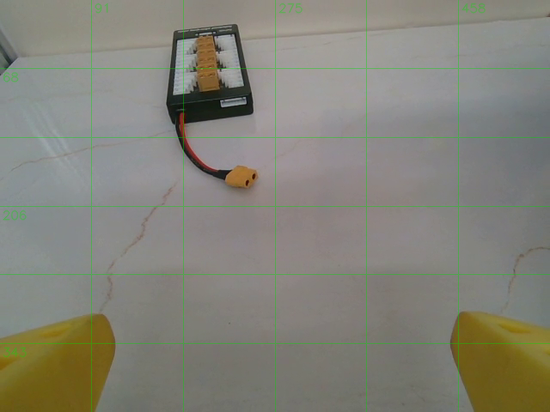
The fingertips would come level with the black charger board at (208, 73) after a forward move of 22.5 cm.
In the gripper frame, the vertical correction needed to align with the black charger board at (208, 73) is 5.0 cm up.
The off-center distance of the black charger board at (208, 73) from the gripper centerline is 5.8 cm left.
